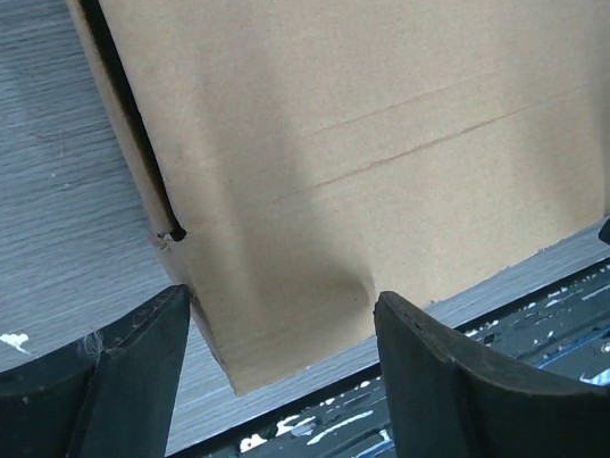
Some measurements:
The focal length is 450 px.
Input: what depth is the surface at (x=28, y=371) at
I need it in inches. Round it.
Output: around 3 inches
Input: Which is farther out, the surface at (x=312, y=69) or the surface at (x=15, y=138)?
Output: the surface at (x=15, y=138)
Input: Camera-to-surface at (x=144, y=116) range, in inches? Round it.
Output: around 5 inches
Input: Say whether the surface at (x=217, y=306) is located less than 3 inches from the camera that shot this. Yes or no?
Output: no
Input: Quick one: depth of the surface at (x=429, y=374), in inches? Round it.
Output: around 4 inches
